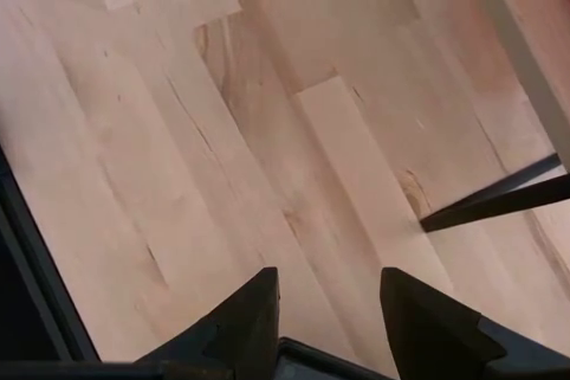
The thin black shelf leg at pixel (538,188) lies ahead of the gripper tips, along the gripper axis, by 8.2 centimetres.
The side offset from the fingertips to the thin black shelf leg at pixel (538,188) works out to 10.5 centimetres to the right.
